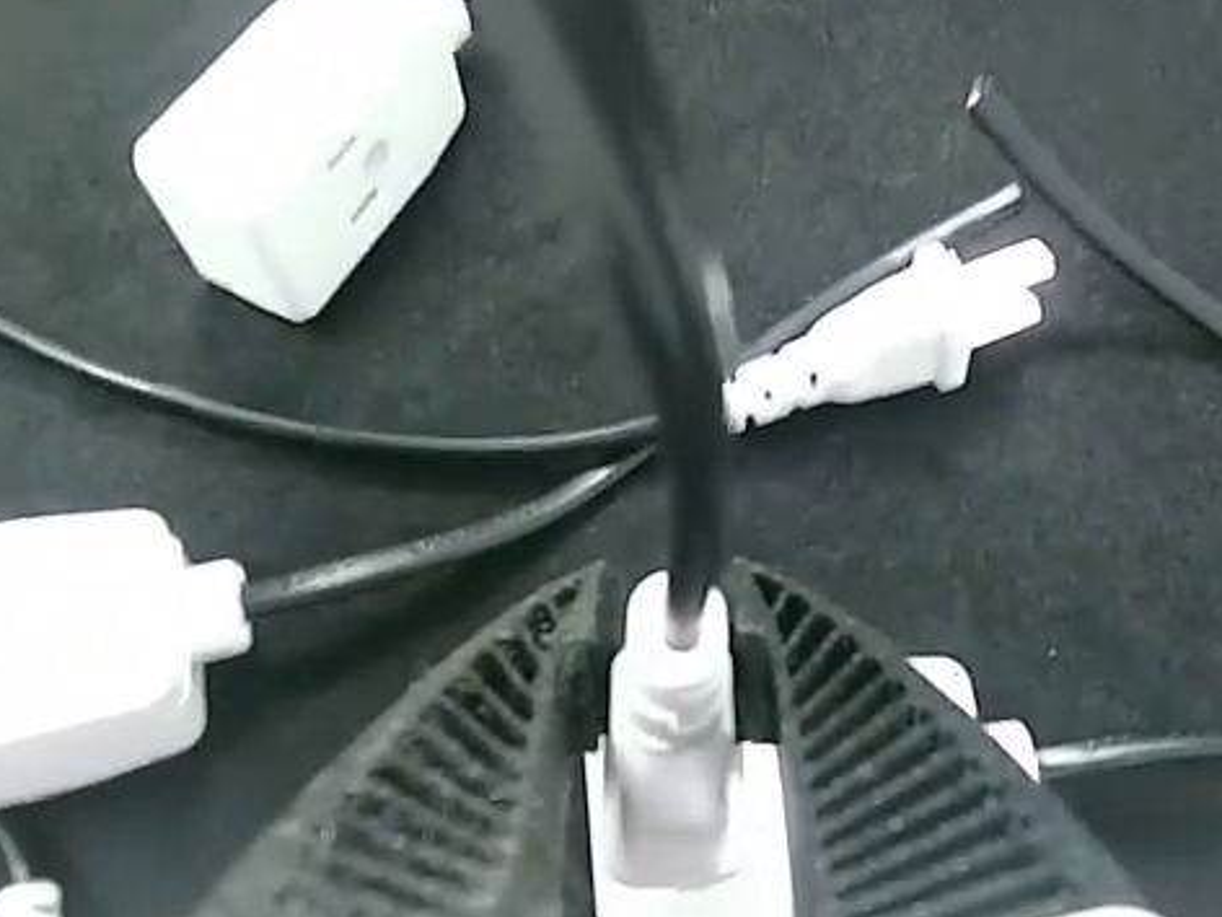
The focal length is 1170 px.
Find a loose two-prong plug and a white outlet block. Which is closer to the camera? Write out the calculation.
Loose two-prong plug: at (889, 338), depth ~ 17.0 cm
White outlet block: at (695, 882), depth ~ 12.7 cm
Depths: 12.7 < 17.0
Closer to the camera: white outlet block
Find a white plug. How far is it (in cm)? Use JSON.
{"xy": [666, 713], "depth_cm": 11.3}
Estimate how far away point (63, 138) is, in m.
0.186
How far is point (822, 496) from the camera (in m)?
0.174
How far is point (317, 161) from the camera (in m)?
0.161
